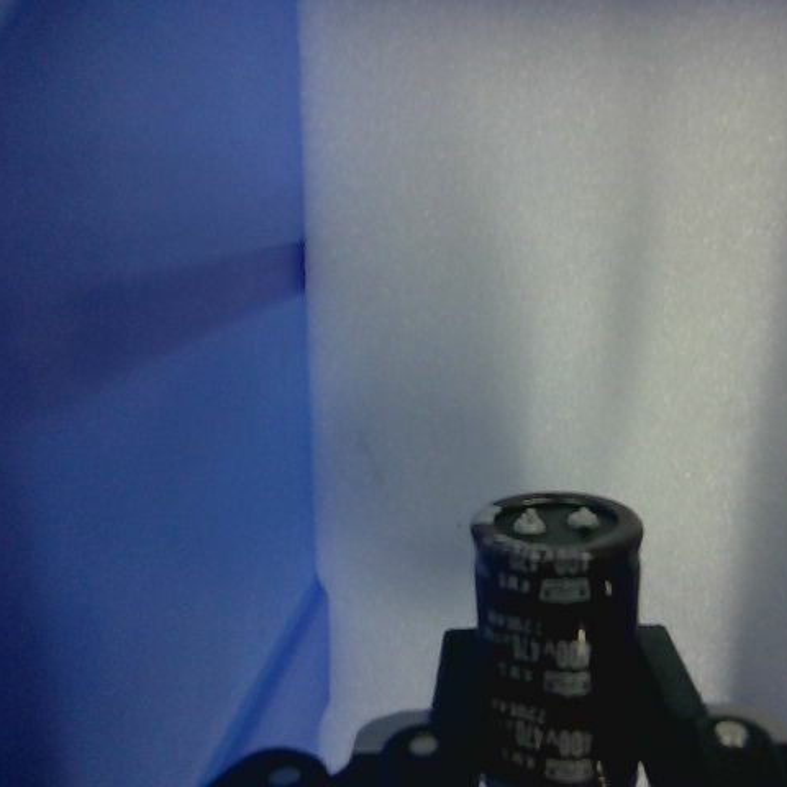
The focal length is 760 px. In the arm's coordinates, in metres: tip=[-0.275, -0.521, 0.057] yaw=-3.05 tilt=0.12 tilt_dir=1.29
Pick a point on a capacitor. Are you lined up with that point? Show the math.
Capacitor: at (556, 553)
Going straight down, the gripper lands at: (551, 604)
Error right in the picture: about -0.001 m
Error up in the picture: about 0.040 m
Picture right, in the arm's axes = (cos(yaw), sin(yaw)) = (cos(-3.05), sin(-3.05)) = (-0.996, -0.091)
Picture up, in the arm's axes = (-sin(yaw), cos(yaw)) = (0.091, -0.996)
Move = error right * picture right + error up * picture up = -0.001 * (-0.996, -0.091) + 0.040 * (0.091, -0.996) = (0.005, -0.040) m
Goal = tip + move = (-0.275, -0.521) + (0.005, -0.040) = (-0.270, -0.561) m
Distance to move = sqrt(0.005^2 + (-0.040)^2) = 0.040 m
Lined up (within 0.02 m)? 0.040 >= 0.02, so no
